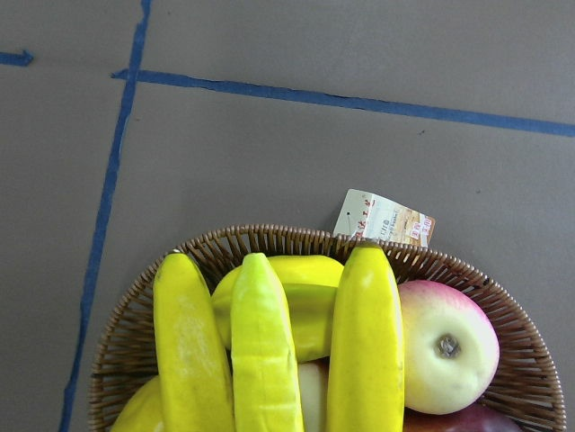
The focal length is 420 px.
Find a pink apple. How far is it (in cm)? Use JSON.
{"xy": [452, 346], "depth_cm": 24.0}
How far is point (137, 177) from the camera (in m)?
0.338
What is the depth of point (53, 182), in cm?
33.9
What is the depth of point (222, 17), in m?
0.351
